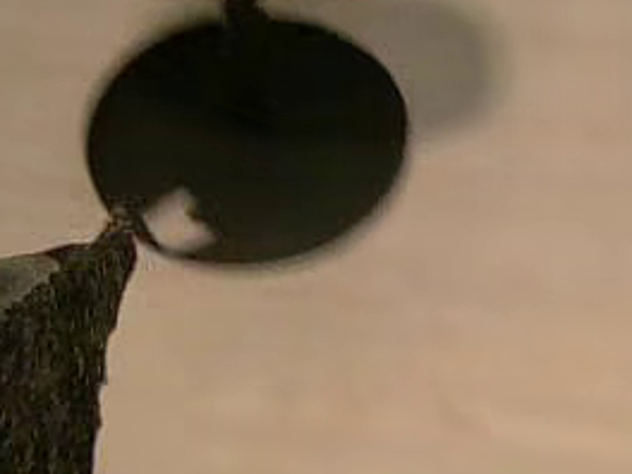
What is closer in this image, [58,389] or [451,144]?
[58,389]

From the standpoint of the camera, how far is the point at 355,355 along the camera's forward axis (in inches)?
31.73

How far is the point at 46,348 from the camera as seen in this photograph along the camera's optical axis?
8.6 centimetres

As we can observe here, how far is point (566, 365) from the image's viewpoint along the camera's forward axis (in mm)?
798

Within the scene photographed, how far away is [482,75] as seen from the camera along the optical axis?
934 mm

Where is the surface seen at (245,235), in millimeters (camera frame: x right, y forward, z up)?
(-61, 846, 2)

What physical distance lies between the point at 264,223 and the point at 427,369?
0.615ft

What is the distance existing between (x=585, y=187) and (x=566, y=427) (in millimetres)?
221

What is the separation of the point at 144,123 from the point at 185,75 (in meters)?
0.063

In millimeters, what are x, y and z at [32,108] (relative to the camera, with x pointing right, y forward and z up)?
(-268, 924, 122)

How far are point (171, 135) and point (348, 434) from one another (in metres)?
0.314

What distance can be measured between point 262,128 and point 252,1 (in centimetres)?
13.4

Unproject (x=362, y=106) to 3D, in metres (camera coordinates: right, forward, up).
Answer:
(0.044, 0.905, 0.122)

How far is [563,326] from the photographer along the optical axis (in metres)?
0.812

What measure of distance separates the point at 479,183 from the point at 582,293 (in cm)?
13.4

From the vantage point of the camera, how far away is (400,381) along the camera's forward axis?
2.612 ft

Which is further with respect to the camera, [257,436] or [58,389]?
[257,436]

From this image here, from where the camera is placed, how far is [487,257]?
0.841m

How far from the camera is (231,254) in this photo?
83.9cm

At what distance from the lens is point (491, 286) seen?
2.722 feet
